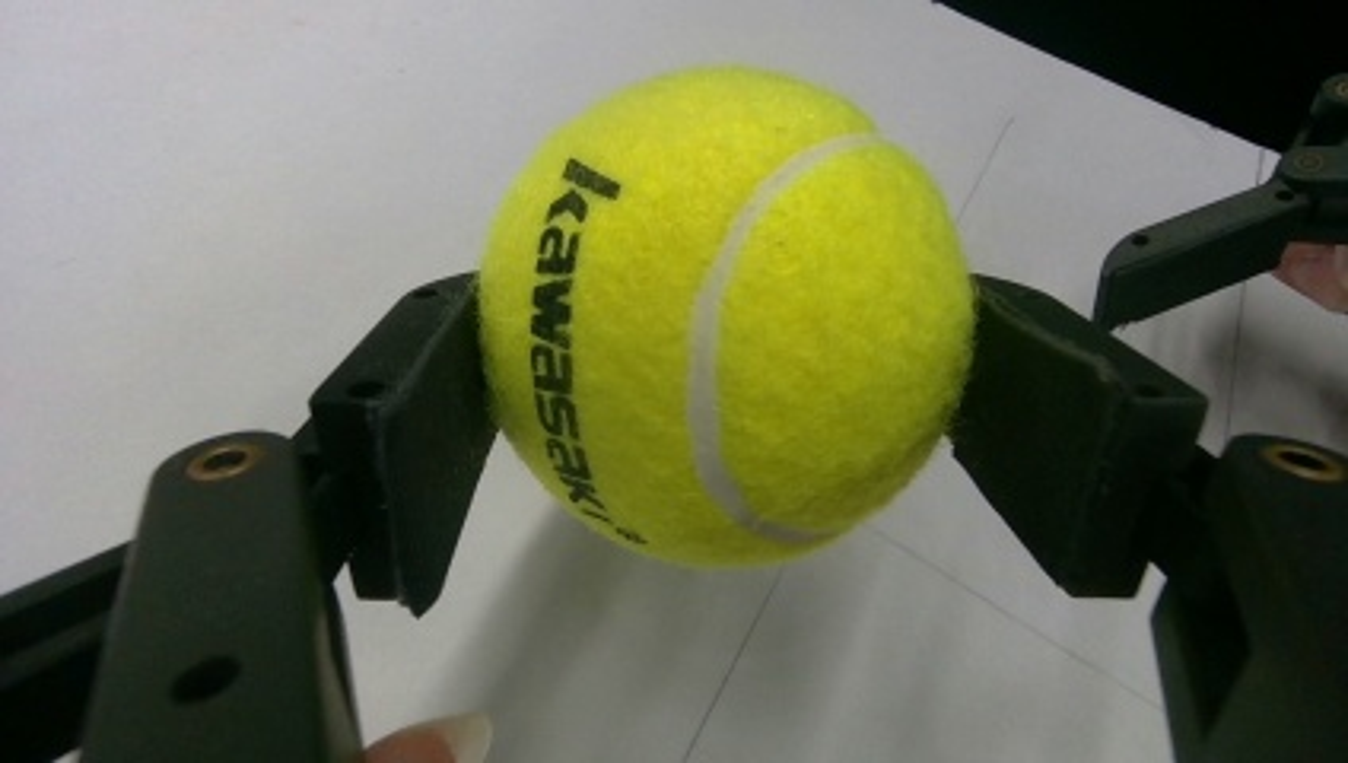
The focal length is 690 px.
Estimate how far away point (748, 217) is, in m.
0.065
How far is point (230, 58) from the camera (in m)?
0.207
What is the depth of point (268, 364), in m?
0.156
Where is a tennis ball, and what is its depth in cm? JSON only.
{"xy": [726, 290], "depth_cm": 6.4}
